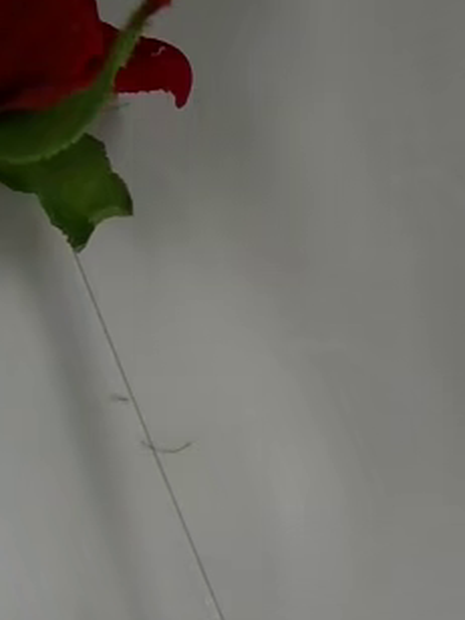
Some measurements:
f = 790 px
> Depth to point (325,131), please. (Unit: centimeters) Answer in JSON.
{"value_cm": 13.7}
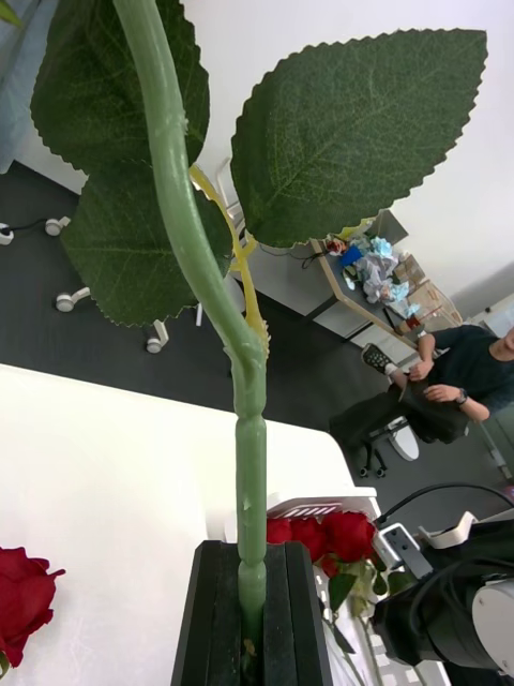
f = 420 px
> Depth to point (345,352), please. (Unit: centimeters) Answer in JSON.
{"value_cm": 359.3}
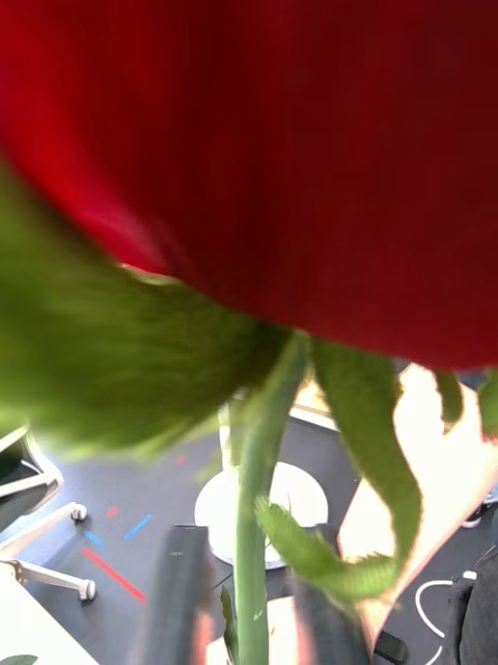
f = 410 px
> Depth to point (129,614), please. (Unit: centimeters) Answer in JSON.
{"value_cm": 136.1}
